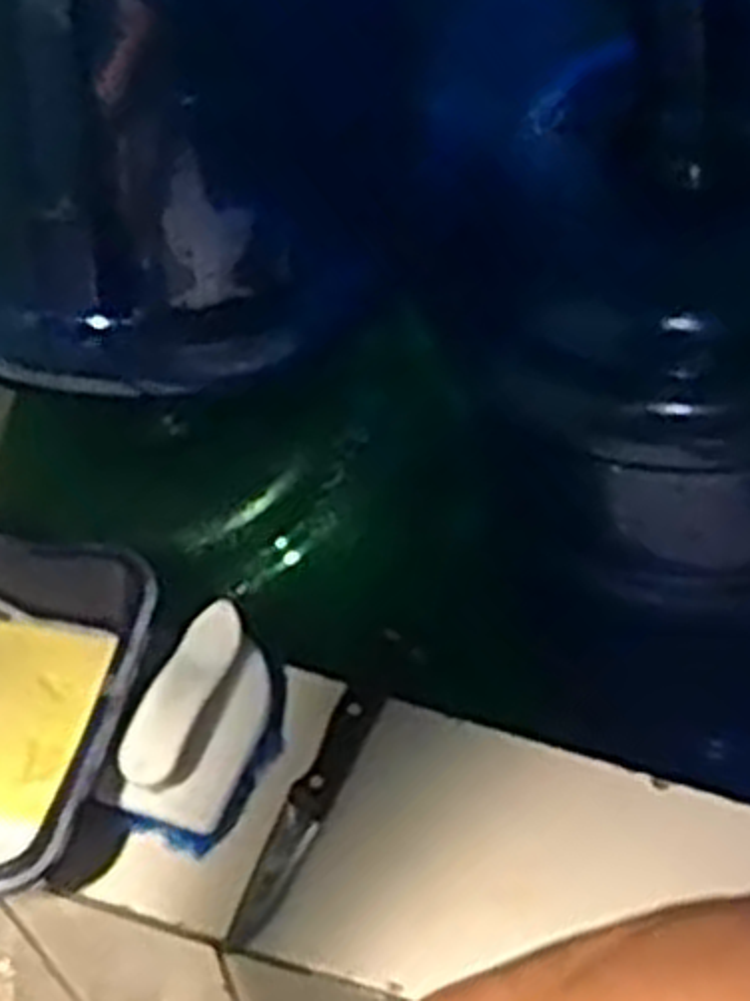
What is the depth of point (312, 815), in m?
0.647
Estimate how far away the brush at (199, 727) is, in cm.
63.7
